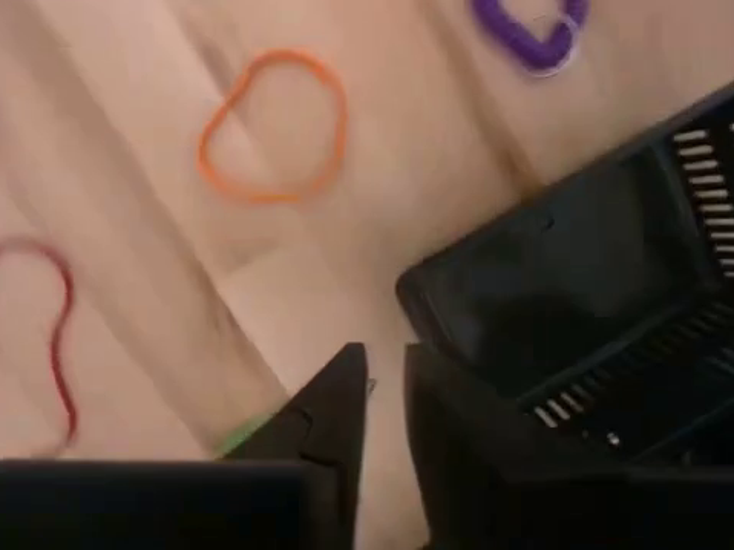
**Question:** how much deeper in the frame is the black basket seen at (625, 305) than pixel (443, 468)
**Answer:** 0.157 meters

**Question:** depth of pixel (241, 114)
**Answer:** 0.195 meters

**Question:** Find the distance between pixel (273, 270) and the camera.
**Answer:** 0.209 meters

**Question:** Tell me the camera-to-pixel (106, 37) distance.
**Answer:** 0.183 meters

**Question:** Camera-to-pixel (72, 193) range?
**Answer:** 0.191 meters

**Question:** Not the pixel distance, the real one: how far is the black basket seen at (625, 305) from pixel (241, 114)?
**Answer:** 0.191 meters

